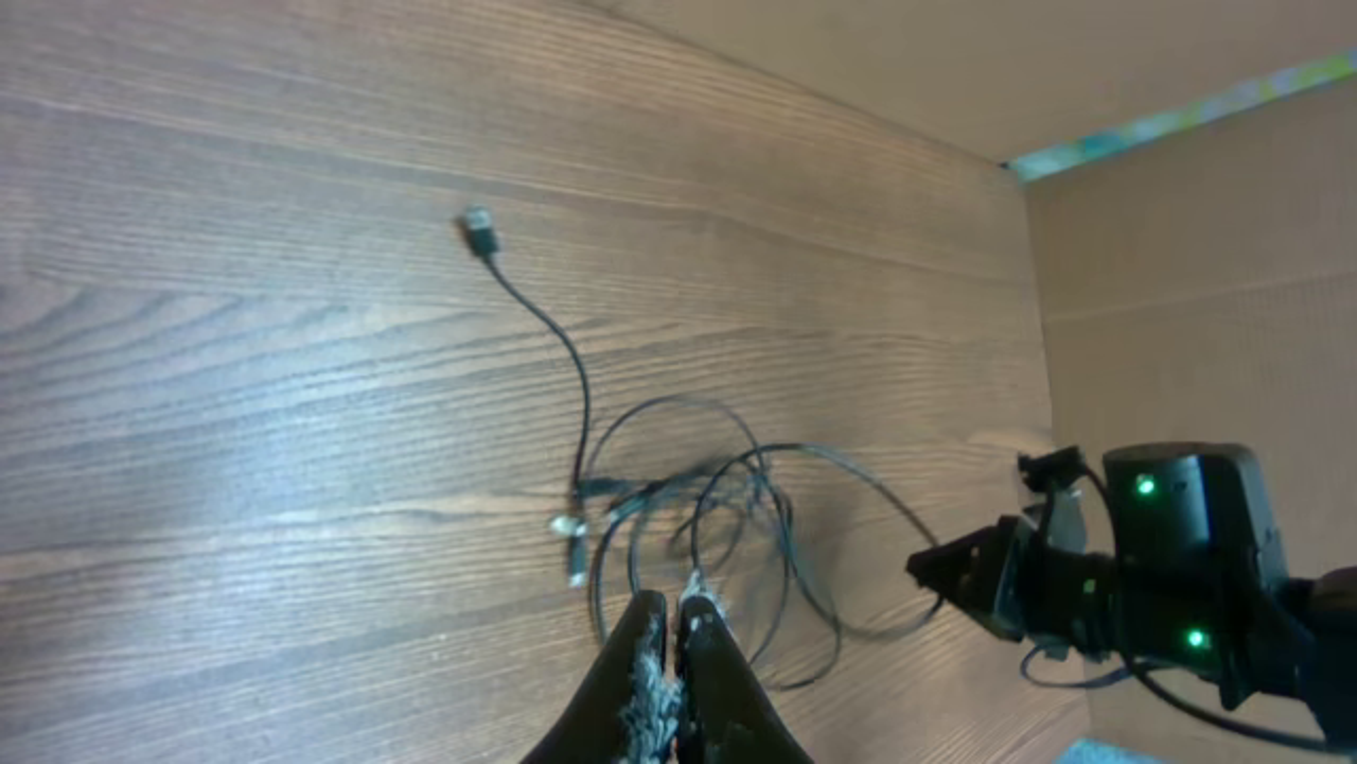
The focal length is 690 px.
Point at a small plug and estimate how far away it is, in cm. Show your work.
Position in the image: (478, 223)
Endpoints: (472, 206), (485, 257)
Size in the image = sqrt((485 - 472)**2 + (257 - 206)**2) = 53 px
Physical size ~ 3.6 cm
Depth = focal length * physical size / size in the image = 690 * 3.6 / 53 = 46.9 cm
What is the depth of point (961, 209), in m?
0.900
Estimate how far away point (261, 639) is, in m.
0.360
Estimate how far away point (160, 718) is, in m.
0.330
